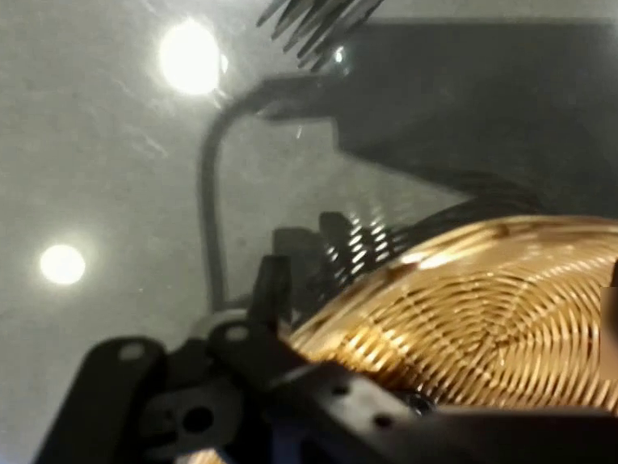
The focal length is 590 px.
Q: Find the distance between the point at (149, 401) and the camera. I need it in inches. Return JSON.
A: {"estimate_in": 4.0}
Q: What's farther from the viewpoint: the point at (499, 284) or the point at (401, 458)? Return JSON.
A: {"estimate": "point at (499, 284)"}
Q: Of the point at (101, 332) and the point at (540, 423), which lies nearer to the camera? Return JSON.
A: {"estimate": "point at (540, 423)"}
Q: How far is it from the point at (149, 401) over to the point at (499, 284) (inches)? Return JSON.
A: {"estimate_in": 6.2}
